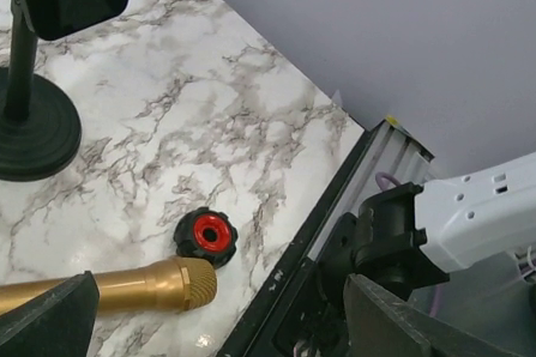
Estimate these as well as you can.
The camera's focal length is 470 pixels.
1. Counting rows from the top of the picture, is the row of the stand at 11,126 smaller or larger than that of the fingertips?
smaller
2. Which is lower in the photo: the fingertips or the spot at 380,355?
the spot at 380,355
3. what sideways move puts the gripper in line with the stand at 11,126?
left 18.7 cm
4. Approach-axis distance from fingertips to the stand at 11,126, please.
24.0 cm
